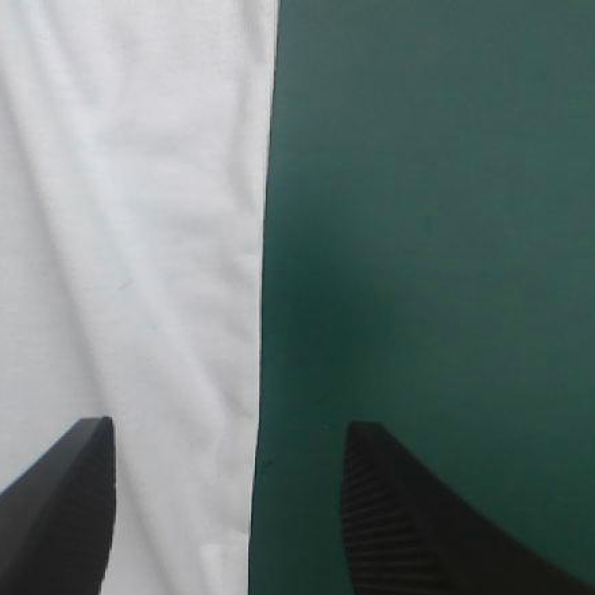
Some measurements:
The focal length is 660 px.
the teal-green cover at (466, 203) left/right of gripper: Right.
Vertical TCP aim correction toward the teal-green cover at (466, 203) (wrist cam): Up.
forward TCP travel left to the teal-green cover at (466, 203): 0.126 metres.
